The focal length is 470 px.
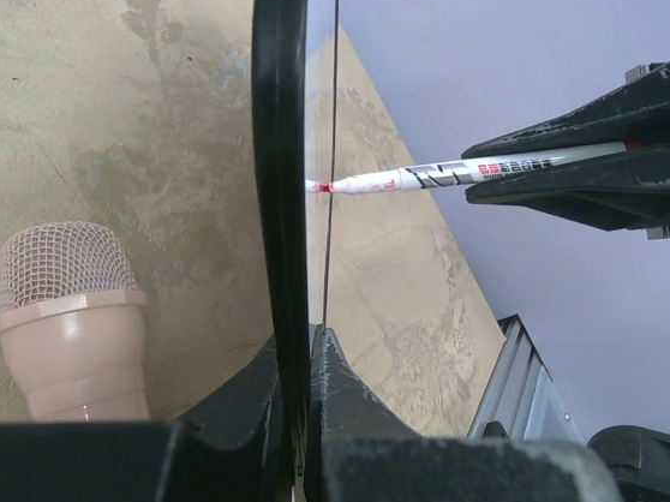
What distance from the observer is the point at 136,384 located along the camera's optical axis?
16.1 centimetres

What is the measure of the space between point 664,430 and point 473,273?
286mm

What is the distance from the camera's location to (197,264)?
24.7 centimetres

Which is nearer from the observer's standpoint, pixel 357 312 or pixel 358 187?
pixel 358 187

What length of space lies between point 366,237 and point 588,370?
1.200 feet

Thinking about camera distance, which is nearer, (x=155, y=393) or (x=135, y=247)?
(x=155, y=393)

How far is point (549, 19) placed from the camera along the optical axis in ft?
1.553

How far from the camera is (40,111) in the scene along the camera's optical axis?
0.213 m

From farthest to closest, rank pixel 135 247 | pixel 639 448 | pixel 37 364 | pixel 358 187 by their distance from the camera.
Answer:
pixel 639 448 → pixel 135 247 → pixel 358 187 → pixel 37 364

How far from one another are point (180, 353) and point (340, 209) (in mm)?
194

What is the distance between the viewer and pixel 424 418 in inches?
13.87

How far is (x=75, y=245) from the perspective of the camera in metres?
0.157

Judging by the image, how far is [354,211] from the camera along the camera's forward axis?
39.4 cm

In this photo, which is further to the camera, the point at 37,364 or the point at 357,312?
the point at 357,312

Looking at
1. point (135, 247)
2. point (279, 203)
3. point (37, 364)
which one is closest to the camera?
point (279, 203)

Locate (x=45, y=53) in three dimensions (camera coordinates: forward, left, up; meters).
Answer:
(0.227, 0.141, 0.096)

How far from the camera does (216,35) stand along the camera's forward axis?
0.341 meters

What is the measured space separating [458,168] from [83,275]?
0.145 metres

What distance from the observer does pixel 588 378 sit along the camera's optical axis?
566 millimetres

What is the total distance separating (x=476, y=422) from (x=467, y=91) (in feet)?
1.148

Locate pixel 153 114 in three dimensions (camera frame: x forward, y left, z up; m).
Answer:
(0.265, 0.103, 0.077)

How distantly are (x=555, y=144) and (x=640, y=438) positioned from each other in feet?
0.711

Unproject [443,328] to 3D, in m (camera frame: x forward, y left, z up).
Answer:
(0.434, -0.101, -0.072)
